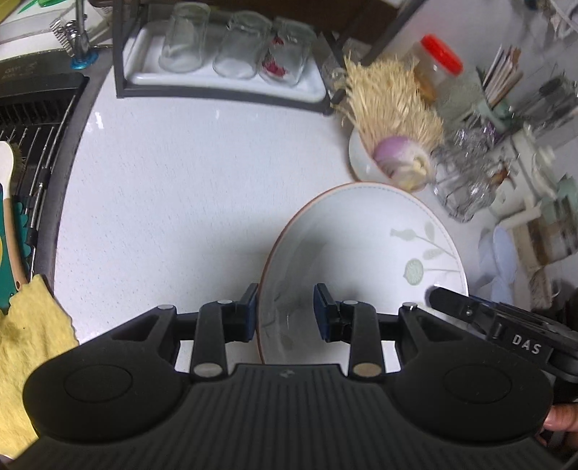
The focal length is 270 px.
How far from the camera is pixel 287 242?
0.506 feet

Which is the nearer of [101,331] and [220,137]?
[101,331]

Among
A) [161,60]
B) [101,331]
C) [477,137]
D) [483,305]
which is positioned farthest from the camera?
[477,137]

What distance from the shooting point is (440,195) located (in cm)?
41.8

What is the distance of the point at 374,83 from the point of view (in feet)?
0.828

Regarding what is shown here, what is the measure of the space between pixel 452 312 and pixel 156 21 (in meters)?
0.501

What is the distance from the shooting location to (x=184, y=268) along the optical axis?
223mm

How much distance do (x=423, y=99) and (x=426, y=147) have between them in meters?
0.189

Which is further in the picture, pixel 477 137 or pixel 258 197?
pixel 477 137

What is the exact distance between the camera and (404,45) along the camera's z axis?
38.3 centimetres

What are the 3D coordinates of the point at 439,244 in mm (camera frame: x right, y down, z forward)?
(122, 14, 193)

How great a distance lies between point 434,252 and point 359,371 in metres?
0.169

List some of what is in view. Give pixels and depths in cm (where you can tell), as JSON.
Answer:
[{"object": "white deep plate", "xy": [361, 253], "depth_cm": 18.9}, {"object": "yellow cloth", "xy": [29, 344]}]

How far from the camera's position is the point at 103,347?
0.058 metres

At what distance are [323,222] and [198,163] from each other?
0.158 metres

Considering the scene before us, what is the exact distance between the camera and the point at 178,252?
0.738ft

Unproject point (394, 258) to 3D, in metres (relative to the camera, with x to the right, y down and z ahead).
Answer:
(0.082, 0.024, 0.197)

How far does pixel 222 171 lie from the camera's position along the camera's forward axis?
26.9 cm
